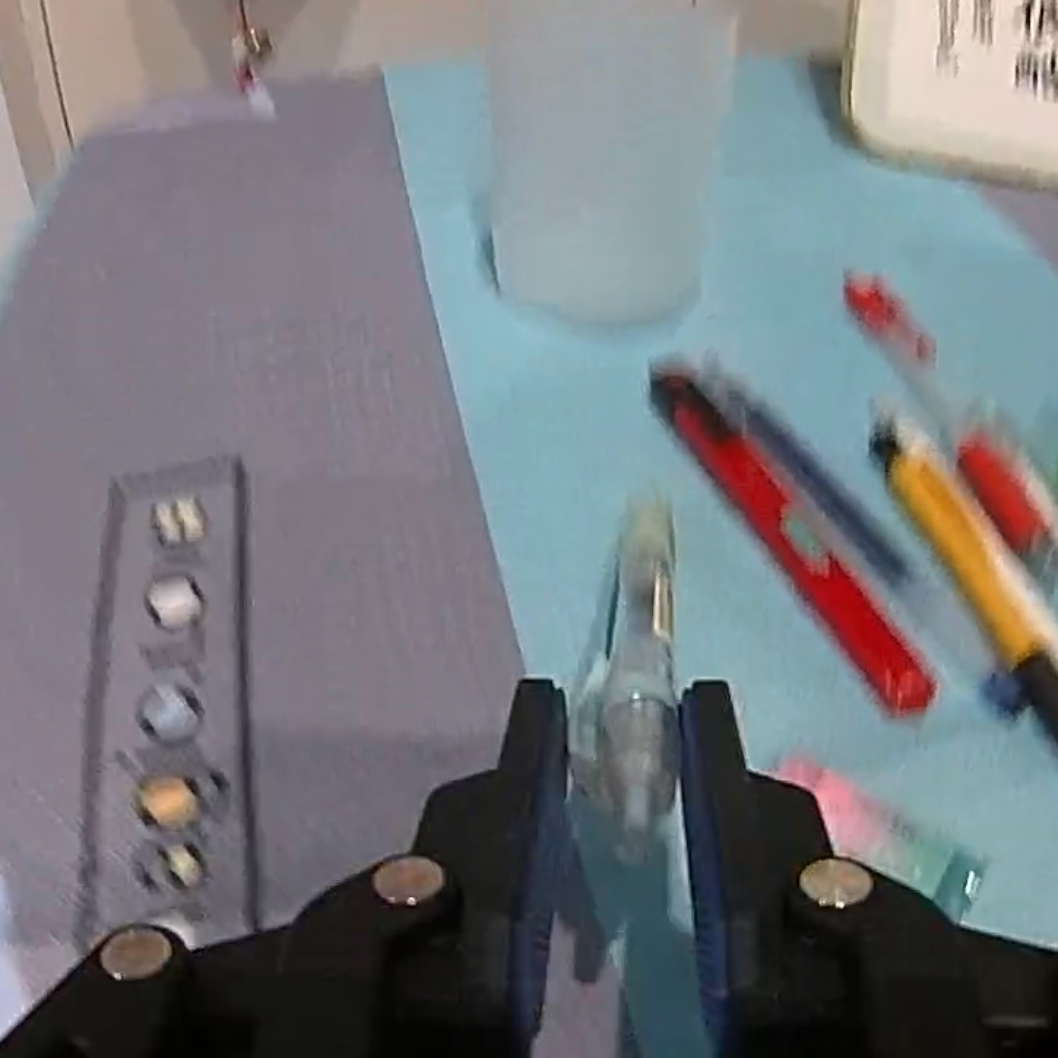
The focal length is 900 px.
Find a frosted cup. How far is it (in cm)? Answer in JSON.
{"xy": [608, 92], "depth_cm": 22.7}
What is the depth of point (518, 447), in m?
0.244
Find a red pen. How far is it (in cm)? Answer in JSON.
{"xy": [738, 469], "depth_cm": 23.3}
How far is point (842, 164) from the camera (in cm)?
39.5
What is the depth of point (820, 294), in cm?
31.2
